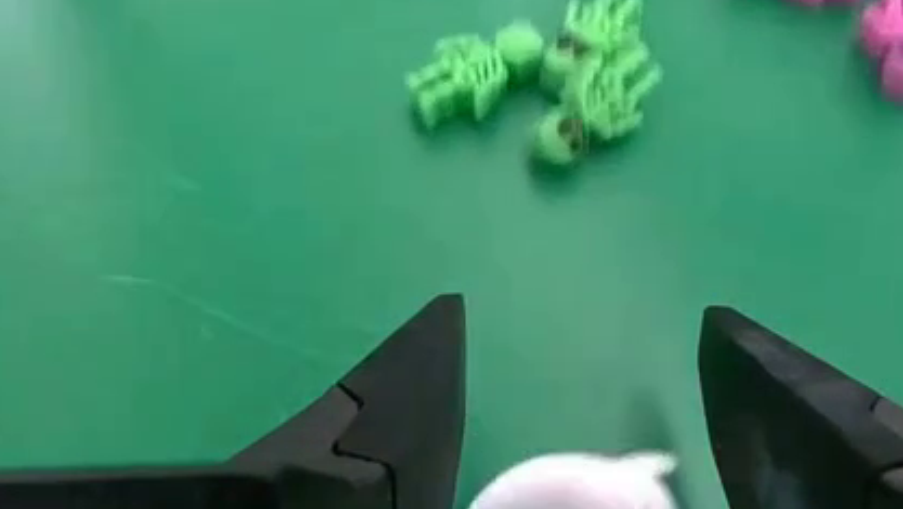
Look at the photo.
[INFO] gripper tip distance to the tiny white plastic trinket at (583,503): 3 cm
